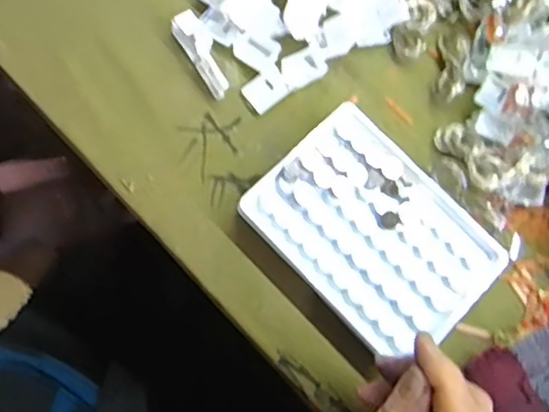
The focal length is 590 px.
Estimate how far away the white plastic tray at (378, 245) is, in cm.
33.7
